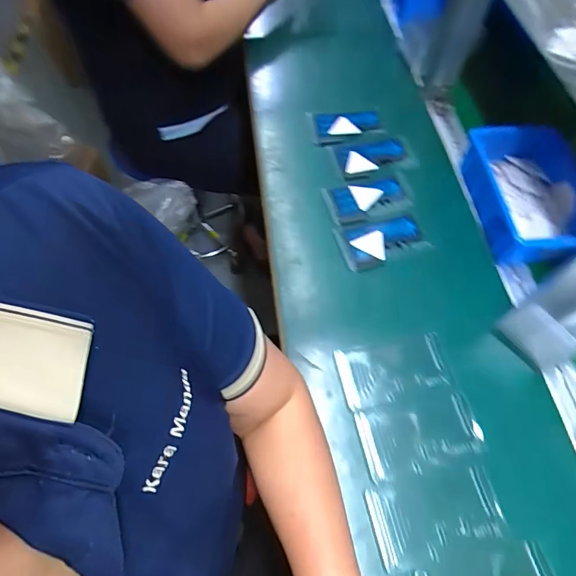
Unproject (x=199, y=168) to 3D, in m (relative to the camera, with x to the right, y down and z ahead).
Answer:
(-0.203, -0.275, 0.924)

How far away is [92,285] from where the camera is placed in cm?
20.0

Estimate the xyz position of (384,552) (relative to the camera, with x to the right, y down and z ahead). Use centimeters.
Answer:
(9.2, 25.1, 38.3)

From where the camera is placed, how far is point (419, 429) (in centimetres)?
43.7

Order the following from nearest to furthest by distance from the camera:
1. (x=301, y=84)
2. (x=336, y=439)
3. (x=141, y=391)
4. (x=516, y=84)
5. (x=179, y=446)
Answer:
(x=141, y=391) < (x=179, y=446) < (x=336, y=439) < (x=516, y=84) < (x=301, y=84)

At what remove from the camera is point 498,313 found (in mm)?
483

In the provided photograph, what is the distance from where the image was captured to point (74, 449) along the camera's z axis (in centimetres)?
17.7

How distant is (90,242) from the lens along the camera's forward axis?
200 millimetres

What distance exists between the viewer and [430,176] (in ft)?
1.965

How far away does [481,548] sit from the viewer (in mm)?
383

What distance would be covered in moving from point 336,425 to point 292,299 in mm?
164

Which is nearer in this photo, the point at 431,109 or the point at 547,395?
the point at 547,395

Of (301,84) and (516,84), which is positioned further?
(301,84)

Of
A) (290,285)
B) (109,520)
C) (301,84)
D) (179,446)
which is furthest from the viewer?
(301,84)

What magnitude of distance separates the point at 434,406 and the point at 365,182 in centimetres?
32.6

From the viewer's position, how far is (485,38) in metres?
0.569

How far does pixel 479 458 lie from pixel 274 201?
41.0cm

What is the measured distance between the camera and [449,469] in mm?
419

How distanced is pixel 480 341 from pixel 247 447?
1.004 feet

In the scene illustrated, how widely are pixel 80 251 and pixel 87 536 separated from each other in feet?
0.428

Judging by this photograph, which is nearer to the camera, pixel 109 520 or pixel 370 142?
pixel 109 520

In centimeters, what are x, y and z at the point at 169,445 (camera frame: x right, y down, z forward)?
(-7.0, 9.3, 23.8)

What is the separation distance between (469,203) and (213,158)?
0.551m
